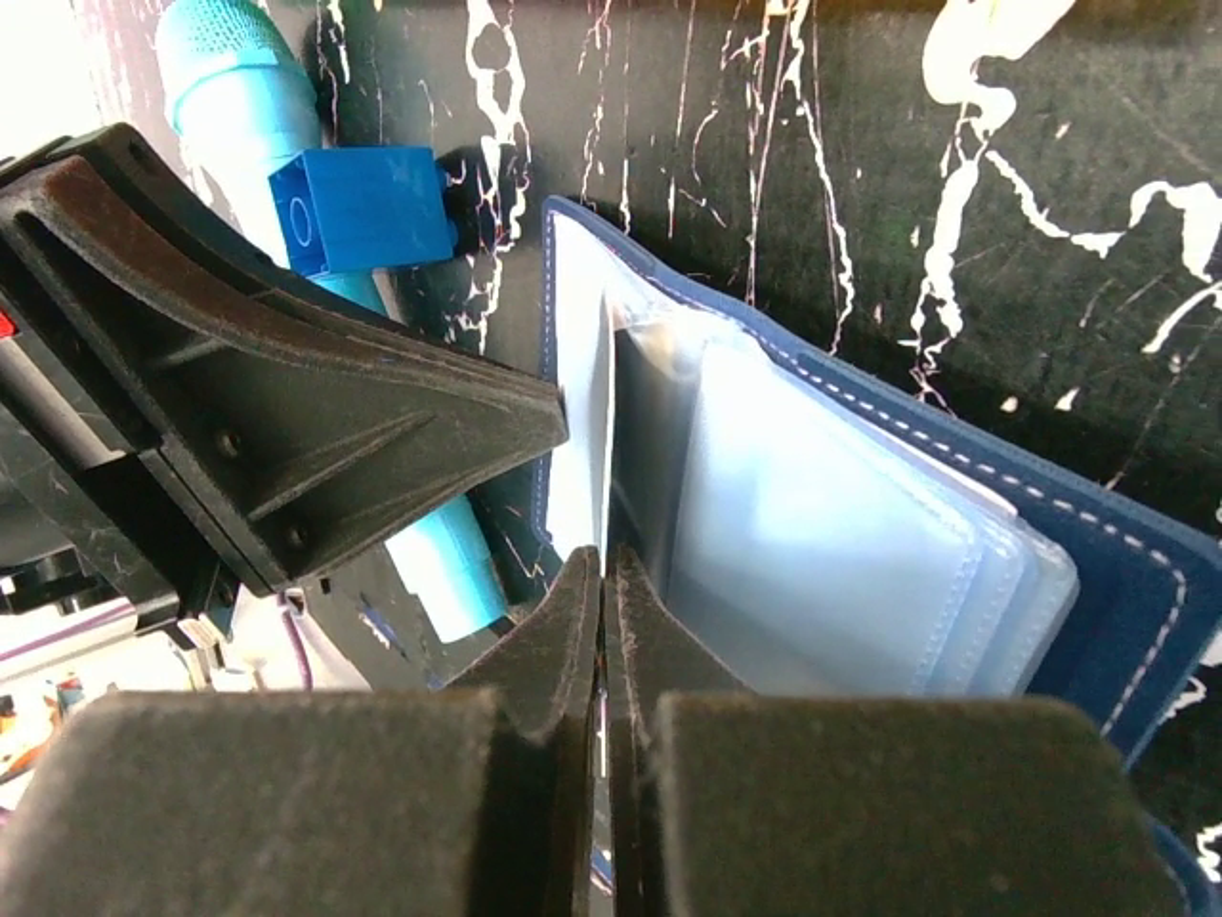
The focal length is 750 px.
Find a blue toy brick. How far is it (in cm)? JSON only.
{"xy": [358, 209], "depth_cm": 20.3}
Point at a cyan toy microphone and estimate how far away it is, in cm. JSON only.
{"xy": [239, 94], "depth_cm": 24.3}
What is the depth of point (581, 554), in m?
0.136
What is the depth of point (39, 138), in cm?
57.7
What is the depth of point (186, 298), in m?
0.142
